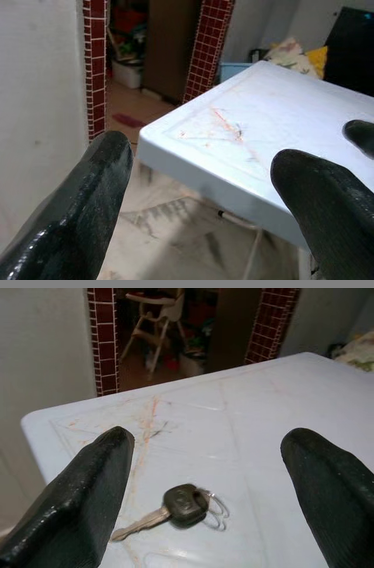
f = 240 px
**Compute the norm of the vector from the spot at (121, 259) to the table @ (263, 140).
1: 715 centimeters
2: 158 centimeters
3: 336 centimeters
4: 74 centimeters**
4

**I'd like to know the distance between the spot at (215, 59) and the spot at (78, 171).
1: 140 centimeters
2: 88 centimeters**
1

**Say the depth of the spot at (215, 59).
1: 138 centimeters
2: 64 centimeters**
1

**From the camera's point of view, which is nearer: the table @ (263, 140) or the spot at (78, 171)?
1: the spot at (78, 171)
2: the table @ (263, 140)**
1

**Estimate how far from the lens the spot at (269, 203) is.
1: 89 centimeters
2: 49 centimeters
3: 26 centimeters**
3

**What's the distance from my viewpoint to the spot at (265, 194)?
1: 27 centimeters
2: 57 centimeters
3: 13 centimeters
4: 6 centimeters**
1

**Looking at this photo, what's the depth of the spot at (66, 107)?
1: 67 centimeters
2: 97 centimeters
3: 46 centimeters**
1

